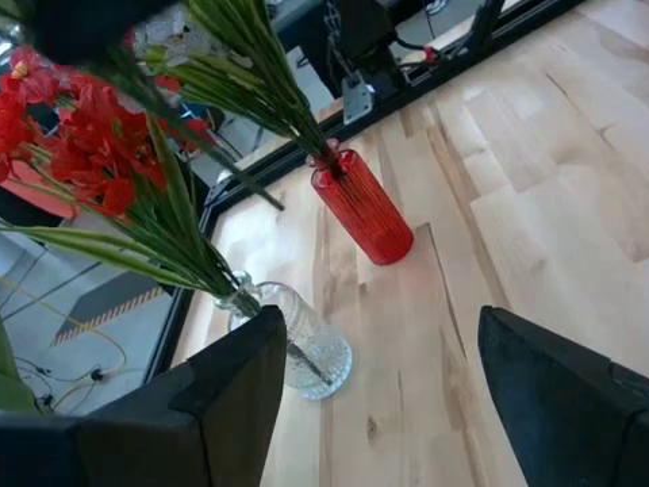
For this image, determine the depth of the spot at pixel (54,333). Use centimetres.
Approximately 346.8 cm
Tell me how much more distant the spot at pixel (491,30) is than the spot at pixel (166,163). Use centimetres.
Approximately 34.9 cm
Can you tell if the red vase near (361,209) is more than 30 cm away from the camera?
Yes
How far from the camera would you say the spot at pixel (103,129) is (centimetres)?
Approximately 22.7 cm
